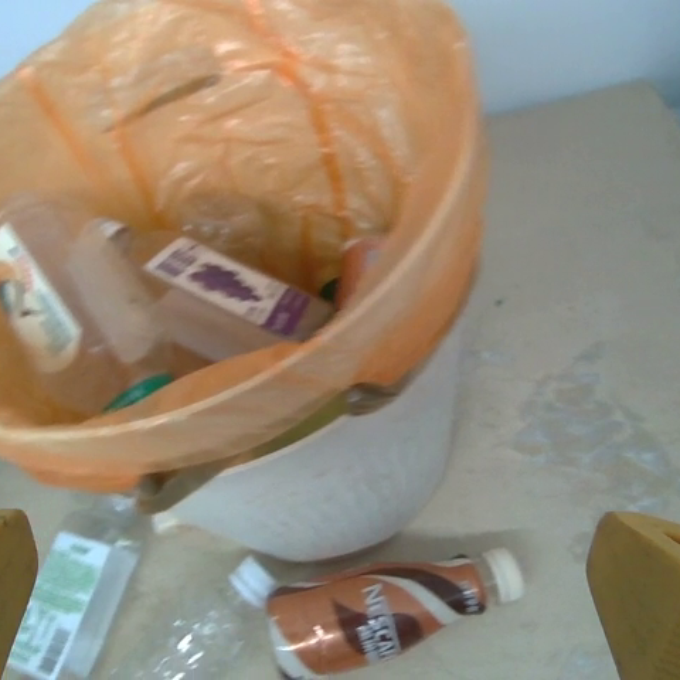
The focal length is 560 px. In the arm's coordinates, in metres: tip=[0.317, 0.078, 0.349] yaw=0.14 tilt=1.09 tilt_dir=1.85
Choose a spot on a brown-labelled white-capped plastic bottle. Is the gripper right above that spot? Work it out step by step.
Brown-labelled white-capped plastic bottle: at (356, 619)
Where the gripper would land: (441, 671)
Error right in the picture ≈ -0.044 m
Error up in the picture ≈ 0.024 m
Picture right, in the arm's axes = (cos(yaw), sin(yaw)) = (cos(0.14), sin(0.14)) = (0.990, 0.140)
Picture up, in the arm's axes = (-sin(yaw), cos(yaw)) = (-0.140, 0.990)
Move = error right · picture right + error up · picture up = -0.044 · (0.990, 0.140) + 0.024 · (-0.140, 0.990) = (-0.047, 0.018) m
Target = tip + move = (0.317, 0.078) + (-0.047, 0.018) = (0.270, 0.096) m
Length of the move = √((-0.047)² + 0.018²) = 0.050 m
Lined up (within 0.02 m)? 0.050 ≥ 0.02, so no
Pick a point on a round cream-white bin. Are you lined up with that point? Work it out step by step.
Round cream-white bin: at (333, 495)
Where the gripper would land: (441, 671)
Error right in the picture ≈ -0.032 m
Error up in the picture ≈ 0.064 m
Picture right, in the arm's axes = (cos(yaw), sin(yaw)) = (cos(0.14), sin(0.14)) = (0.990, 0.140)
Picture up, in the arm's axes = (-sin(yaw), cos(yaw)) = (-0.140, 0.990)
Move = error right · picture right + error up · picture up = -0.032 · (0.990, 0.140) + 0.064 · (-0.140, 0.990) = (-0.041, 0.059) m
Target = tip + move = (0.317, 0.078) + (-0.041, 0.059) = (0.276, 0.137) m
Length of the move = √((-0.041)² + 0.059²) = 0.072 m
Lined up (within 0.02 m)? 0.072 ≥ 0.02, so no
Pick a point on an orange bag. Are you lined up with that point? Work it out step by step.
Orange bag: at (330, 112)
Where the gripper would land: (441, 671)
Error right in the picture ≈ -0.016 m
Error up in the picture ≈ 0.274 m
Picture right, in the arm's axes = (cos(yaw), sin(yaw)) = (cos(0.14), sin(0.14)) = (0.990, 0.140)
Picture up, in the arm's axes = (-sin(yaw), cos(yaw)) = (-0.140, 0.990)
Move = error right · picture right + error up · picture up = -0.016 · (0.990, 0.140) + 0.274 · (-0.140, 0.990) = (-0.054, 0.269) m
Target = tip + move = (0.317, 0.078) + (-0.054, 0.269) = (0.263, 0.347) m
Length of the move = √((-0.054)² + 0.269²) = 0.274 m
Lined up (within 0.02 m)? 0.274 ≥ 0.02, so no
